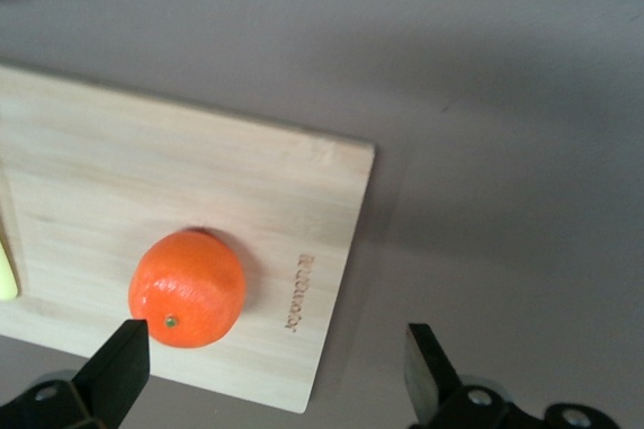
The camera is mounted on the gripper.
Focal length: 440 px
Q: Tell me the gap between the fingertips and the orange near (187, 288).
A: Distance is 118 millimetres.
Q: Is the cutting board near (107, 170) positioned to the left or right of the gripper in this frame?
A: Pretty sure it's left.
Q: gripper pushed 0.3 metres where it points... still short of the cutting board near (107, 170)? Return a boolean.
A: false
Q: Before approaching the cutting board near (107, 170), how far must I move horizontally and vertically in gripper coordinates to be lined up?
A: It's 125 millimetres left and 58 millimetres up in the gripper's frame.
